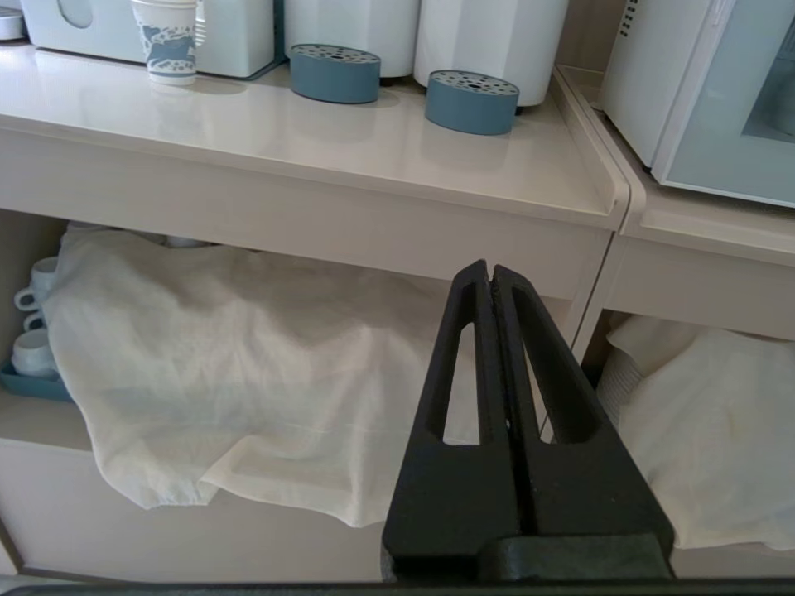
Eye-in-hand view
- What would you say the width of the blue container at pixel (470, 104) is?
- Roughly 113 millimeters.
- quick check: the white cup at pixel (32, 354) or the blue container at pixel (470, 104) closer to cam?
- The blue container.
